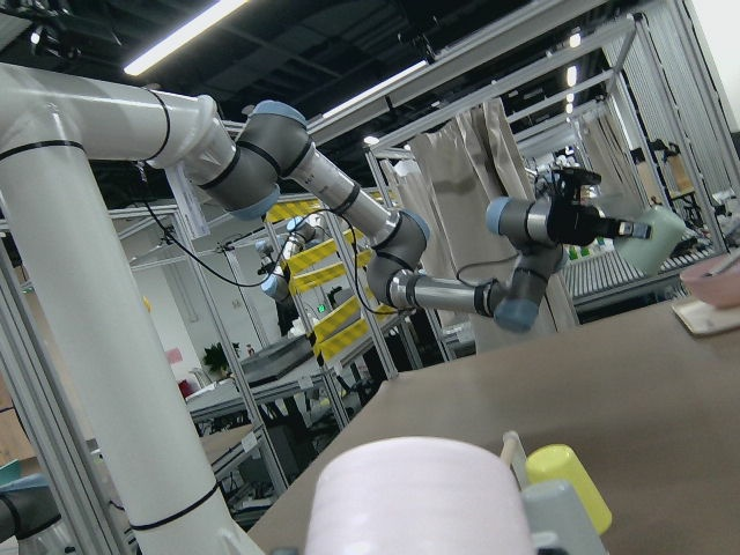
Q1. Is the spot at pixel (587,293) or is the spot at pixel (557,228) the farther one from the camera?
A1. The spot at pixel (587,293)

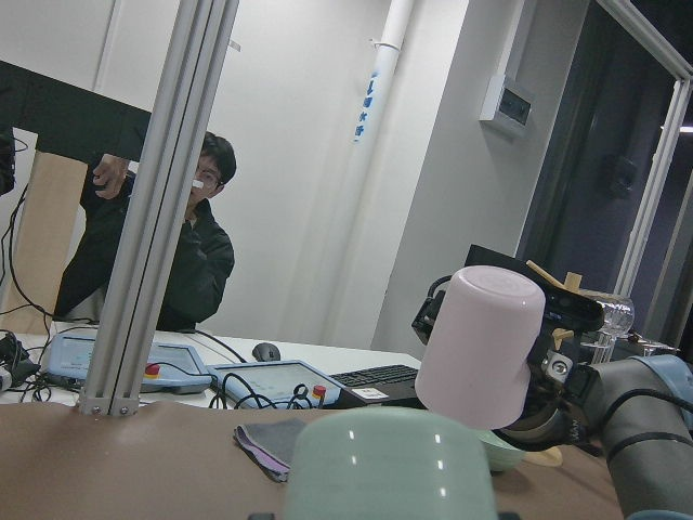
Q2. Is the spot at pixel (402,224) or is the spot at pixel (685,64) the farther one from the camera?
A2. The spot at pixel (402,224)

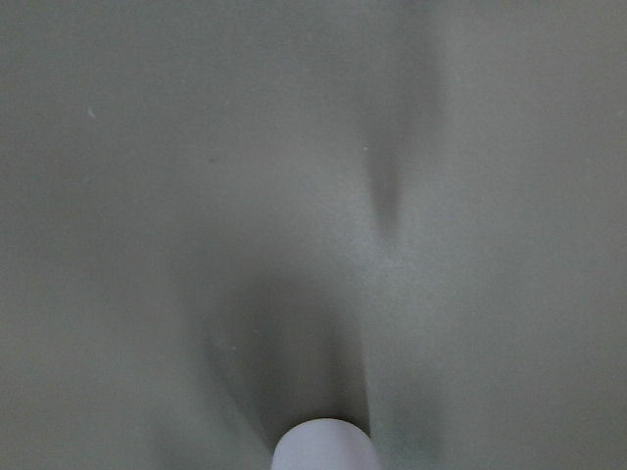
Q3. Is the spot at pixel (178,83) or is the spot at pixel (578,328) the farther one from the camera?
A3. The spot at pixel (578,328)

